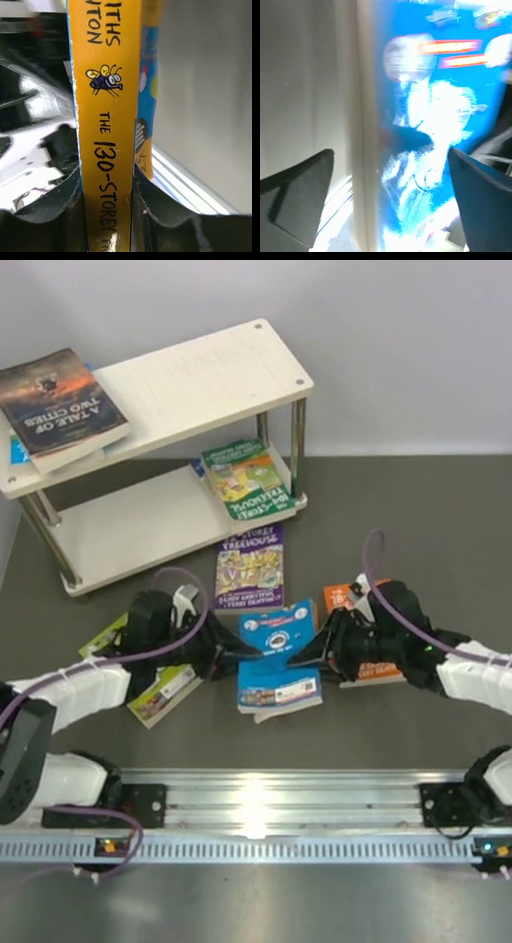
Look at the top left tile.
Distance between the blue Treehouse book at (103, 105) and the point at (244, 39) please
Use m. I get 0.162m.
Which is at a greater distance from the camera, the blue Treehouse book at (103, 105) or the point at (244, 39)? The point at (244, 39) is further.
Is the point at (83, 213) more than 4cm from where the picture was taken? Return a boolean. True
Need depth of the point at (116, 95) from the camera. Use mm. Around 79mm.
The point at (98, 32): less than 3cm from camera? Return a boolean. False
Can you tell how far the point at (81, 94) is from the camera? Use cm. Around 7.8cm.
